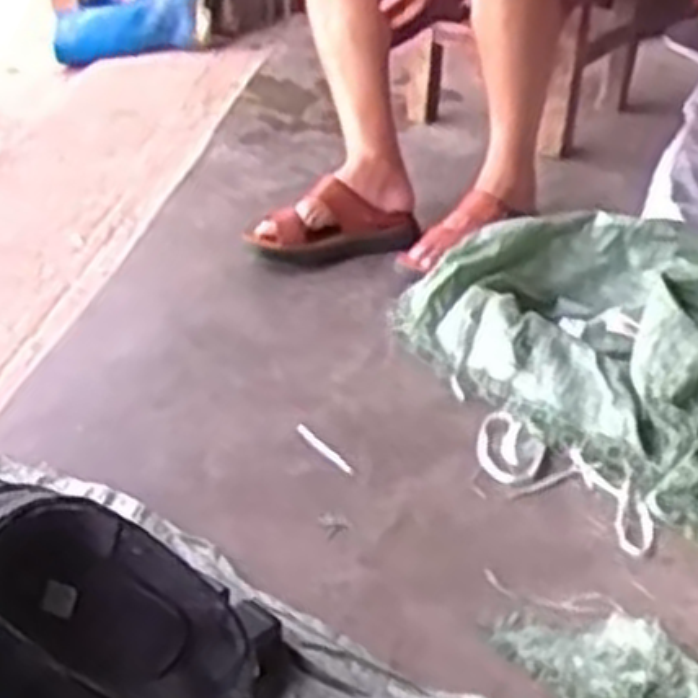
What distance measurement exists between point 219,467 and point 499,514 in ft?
1.055

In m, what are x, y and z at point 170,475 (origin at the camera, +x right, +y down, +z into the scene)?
(-0.200, 0.141, 1.419)

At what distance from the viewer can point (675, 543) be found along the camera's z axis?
1.396 m

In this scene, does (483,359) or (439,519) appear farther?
(483,359)

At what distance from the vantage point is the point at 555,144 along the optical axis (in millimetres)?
2283

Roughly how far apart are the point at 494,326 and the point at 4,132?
1.326 metres

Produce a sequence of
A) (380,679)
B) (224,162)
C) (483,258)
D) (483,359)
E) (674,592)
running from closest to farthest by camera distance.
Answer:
(380,679) < (674,592) < (483,359) < (483,258) < (224,162)

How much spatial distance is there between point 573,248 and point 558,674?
78.8 centimetres

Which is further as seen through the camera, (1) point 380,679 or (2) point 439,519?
(2) point 439,519

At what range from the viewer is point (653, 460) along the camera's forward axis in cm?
145.5

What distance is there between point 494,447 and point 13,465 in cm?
55.6

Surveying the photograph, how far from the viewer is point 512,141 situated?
1.891 meters

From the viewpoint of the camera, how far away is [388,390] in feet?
5.382

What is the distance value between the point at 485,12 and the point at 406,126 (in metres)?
0.491

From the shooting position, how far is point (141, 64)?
2628 mm

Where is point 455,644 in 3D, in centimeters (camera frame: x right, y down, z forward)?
(10.5, 29.0, 124.3)

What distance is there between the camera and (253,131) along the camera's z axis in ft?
7.823

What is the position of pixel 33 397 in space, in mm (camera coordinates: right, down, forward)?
(-402, 61, 1610)

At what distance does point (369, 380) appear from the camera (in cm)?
166.0

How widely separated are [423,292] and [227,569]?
597 mm

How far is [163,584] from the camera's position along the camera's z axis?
104.4cm

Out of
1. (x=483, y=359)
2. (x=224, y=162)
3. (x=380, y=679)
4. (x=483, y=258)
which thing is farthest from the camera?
(x=224, y=162)

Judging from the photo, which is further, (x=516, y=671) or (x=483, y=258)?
(x=483, y=258)
